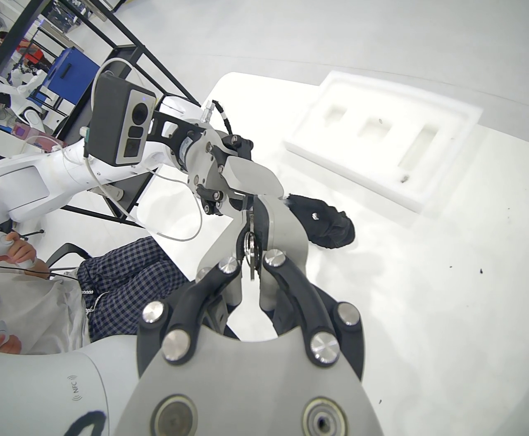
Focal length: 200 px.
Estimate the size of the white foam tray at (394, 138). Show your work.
True size: about 30.1 cm
Opposite edges: (317, 96), (452, 162)
Size in the image = sqrt((452 - 317)^2 + (162 - 96)^2) = 150 px
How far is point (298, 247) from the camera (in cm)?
9.6
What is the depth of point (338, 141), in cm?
40.5
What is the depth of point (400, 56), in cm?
104.0
